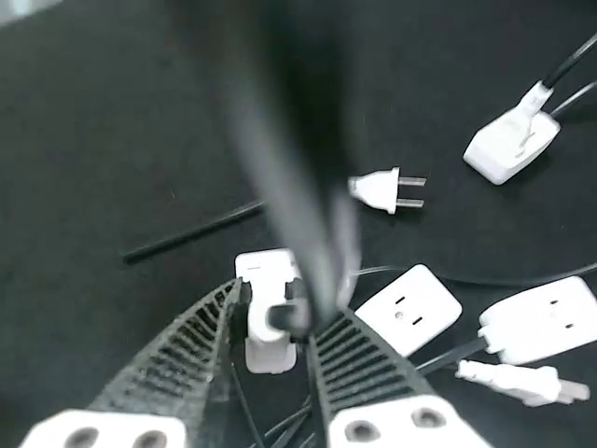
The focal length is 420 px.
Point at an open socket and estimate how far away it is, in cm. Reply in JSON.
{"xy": [410, 309], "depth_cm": 19.5}
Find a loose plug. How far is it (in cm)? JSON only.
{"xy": [387, 191], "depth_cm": 24.1}
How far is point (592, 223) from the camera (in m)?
0.234
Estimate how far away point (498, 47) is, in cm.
29.3
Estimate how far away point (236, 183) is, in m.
0.250
